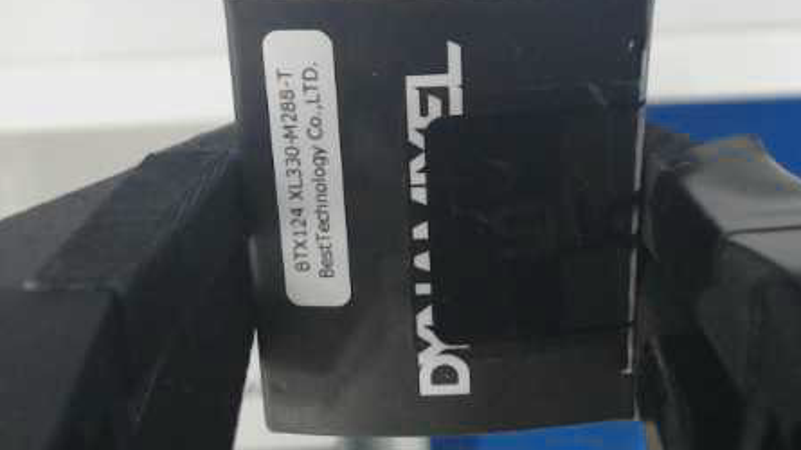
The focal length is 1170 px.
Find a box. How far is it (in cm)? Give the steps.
Location: (440, 60)
Edge pixels: (243, 170), (638, 165)
Size in the image = sqrt((638 - 243)^2 + (170 - 165)^2) = 395 px
Real size ≈ 4.4 cm
Distance from the camera = focal length * real size / size in the image = 1170 * 4.4 / 395 = 13.0 cm
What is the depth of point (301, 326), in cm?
14.1
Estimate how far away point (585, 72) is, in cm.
12.5
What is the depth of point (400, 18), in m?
0.12
